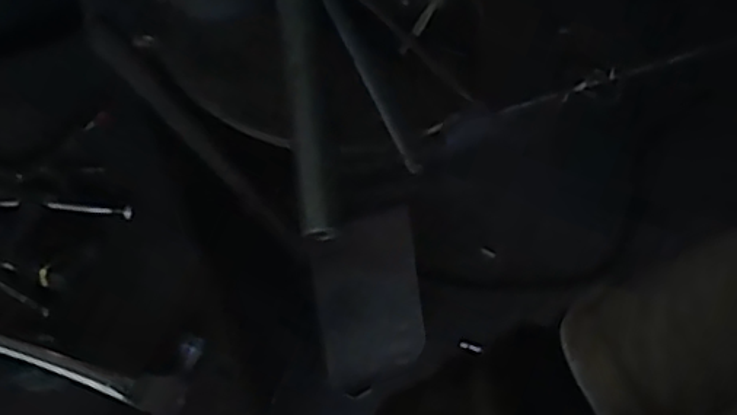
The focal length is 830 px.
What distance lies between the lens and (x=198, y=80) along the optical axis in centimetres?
50.1

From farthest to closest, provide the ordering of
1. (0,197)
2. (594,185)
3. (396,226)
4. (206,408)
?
1. (594,185)
2. (396,226)
3. (0,197)
4. (206,408)

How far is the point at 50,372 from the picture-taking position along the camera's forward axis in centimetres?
72.2

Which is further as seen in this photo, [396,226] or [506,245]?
[506,245]

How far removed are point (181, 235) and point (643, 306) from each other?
55.7cm

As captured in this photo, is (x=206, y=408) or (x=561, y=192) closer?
(x=206, y=408)

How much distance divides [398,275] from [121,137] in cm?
47.0

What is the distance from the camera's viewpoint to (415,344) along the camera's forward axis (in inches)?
48.12

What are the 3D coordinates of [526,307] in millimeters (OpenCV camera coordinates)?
(271, 173, 1439)

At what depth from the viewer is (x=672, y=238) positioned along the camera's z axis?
1377 mm

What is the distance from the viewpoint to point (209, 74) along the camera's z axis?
1.672ft

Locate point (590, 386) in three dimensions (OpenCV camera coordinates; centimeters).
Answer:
(10.8, 8.8, 41.0)

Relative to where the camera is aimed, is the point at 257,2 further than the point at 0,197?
No

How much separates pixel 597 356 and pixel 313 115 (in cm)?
20.6

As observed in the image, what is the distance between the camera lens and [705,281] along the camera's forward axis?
392mm

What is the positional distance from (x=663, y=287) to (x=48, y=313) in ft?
1.85

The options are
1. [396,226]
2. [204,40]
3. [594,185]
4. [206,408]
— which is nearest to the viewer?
[204,40]

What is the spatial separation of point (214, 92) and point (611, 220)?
1000 millimetres

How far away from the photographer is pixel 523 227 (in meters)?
1.38

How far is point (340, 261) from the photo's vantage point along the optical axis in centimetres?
113.6

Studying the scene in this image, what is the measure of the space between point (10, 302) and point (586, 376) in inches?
22.24

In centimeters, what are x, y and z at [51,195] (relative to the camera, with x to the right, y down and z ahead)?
(-32.2, -1.2, 82.8)

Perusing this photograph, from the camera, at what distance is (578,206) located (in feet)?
4.45
